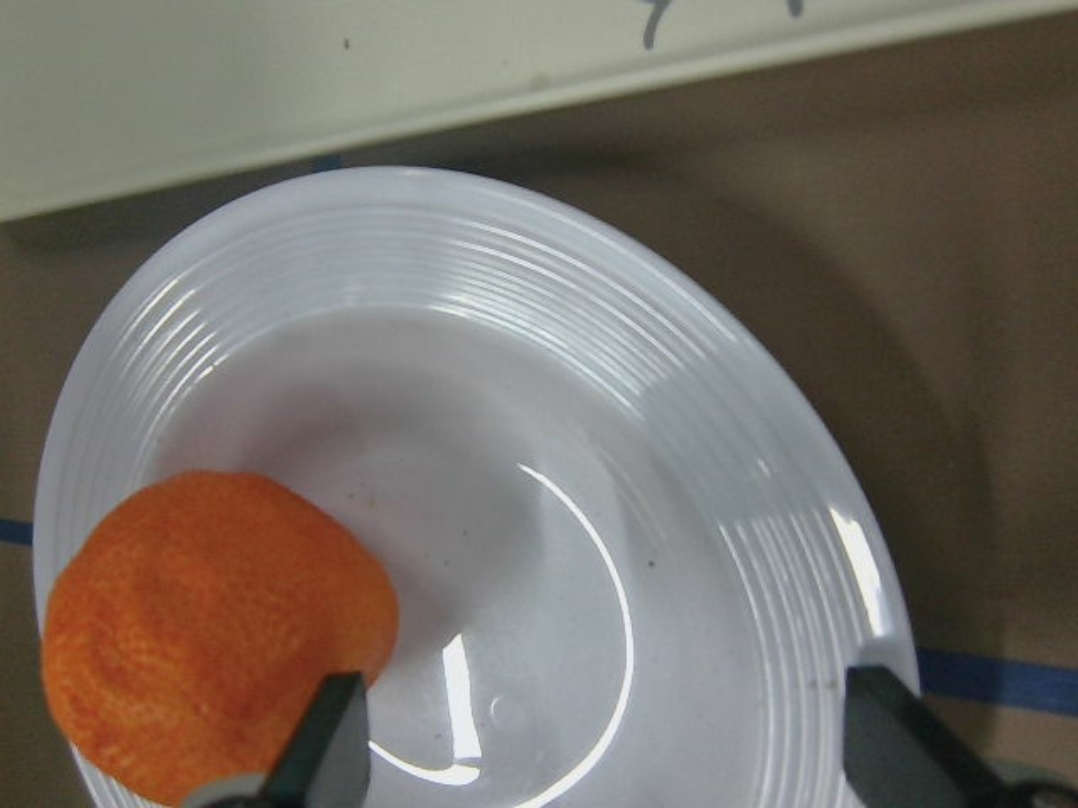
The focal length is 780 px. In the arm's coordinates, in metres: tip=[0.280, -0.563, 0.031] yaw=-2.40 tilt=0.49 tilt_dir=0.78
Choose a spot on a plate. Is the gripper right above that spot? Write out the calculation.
Plate: pixel (624, 531)
Going straight down, the gripper lands at: (640, 649)
Error right in the picture ≈ -0.002 m
Error up in the picture ≈ 0.029 m
Picture right, in the arm's axes = (cos(yaw), sin(yaw)) = (cos(-2.40), sin(-2.40)) = (-0.737, -0.675)
Picture up, in the arm's axes = (-sin(yaw), cos(yaw)) = (0.675, -0.737)
Move = error right × picture right + error up × picture up = -0.002 × (-0.737, -0.675) + 0.029 × (0.675, -0.737) = (0.021, -0.020) m
Goal = tip + move = (0.280, -0.563) + (0.021, -0.020) = (0.301, -0.583) m
Length of the move = √(0.021² + (-0.020)²) = 0.029 m
Lined up (within 0.02 m)? 0.029 ≥ 0.02, so no
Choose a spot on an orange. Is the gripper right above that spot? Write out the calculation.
Orange: pixel (204, 613)
Going straight down, the gripper lands at: (640, 649)
Error right in the picture ≈ -0.075 m
Error up in the picture ≈ 0.017 m
Picture right, in the arm's axes = (cos(yaw), sin(yaw)) = (cos(-2.40), sin(-2.40)) = (-0.737, -0.675)
Picture up, in the arm's axes = (-sin(yaw), cos(yaw)) = (0.675, -0.737)
Move = error right × picture right + error up × picture up = -0.075 × (-0.737, -0.675) + 0.017 × (0.675, -0.737) = (0.067, 0.038) m
Goal = tip + move = (0.280, -0.563) + (0.067, 0.038) = (0.347, -0.525) m
Length of the move = √(0.067² + 0.038²) = 0.077 m
Lined up (within 0.02 m)? 0.077 ≥ 0.02, so no
